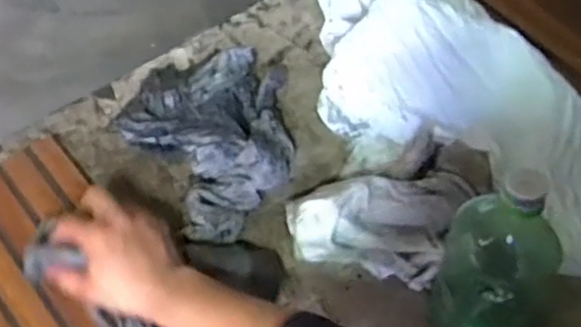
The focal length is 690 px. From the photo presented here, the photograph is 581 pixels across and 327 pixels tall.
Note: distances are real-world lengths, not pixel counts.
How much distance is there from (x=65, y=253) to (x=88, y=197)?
0.051 m

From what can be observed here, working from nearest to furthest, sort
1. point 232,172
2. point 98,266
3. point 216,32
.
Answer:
point 98,266 → point 232,172 → point 216,32

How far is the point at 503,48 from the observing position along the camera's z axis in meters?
0.693

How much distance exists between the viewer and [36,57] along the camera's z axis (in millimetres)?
1917

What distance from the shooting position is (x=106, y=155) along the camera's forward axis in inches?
27.56

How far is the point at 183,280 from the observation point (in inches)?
21.57

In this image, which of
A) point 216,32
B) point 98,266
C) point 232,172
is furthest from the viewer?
point 216,32

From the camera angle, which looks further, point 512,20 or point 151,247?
point 512,20

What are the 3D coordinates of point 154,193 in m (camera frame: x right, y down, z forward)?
(-0.134, 0.030, 0.678)

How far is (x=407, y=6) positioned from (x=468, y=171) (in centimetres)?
18.6

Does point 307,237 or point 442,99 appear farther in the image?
point 442,99

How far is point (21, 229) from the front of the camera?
625 mm

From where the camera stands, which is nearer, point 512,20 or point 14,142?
point 14,142

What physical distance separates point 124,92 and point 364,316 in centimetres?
34.6

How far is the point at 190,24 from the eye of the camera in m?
2.021

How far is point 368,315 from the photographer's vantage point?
2.041ft

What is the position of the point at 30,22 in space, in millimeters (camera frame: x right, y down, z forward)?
(-729, -398, 1917)

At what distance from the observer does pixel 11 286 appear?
0.599 m

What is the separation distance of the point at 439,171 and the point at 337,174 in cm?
10.5

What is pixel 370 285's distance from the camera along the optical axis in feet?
2.098

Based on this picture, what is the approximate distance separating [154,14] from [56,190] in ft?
4.728

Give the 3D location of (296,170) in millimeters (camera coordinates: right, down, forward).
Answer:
(6, 7, 706)

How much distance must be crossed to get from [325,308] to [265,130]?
173 mm
